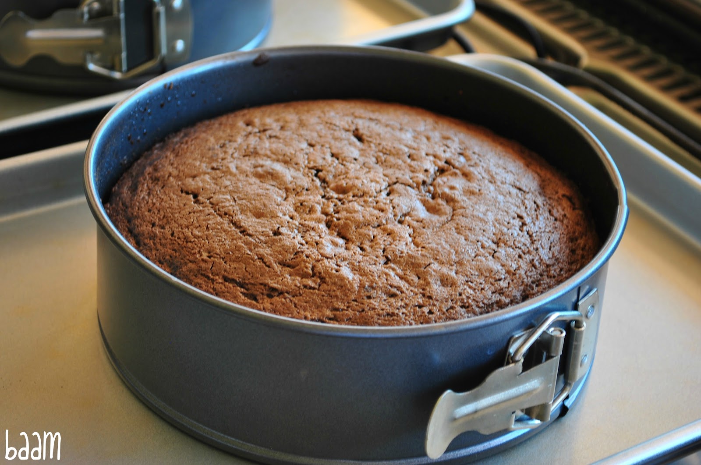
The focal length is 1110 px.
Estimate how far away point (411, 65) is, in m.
0.593
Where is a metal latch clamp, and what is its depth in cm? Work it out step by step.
Position in the image: (519, 384)
Edge pixels: (427, 453), (599, 314)
Size in the image = sqrt((599 - 427)**2 + (453 - 314)**2) = 221 px
Physical size ~ 8.7 cm
Distance from the camera = focal length * physical size / size in the image = 1110 * 8.7 / 221 = 43.7 cm
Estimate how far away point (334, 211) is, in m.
0.509
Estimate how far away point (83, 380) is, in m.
0.501
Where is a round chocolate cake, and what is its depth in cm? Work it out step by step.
Position in the image: (354, 212)
Edge pixels: (108, 198), (592, 230)
Size in the image = sqrt((592 - 108)**2 + (230 - 198)**2) = 485 px
Physical size ~ 22.2 cm
Distance from the camera = focal length * physical size / size in the image = 1110 * 22.2 / 485 = 50.8 cm
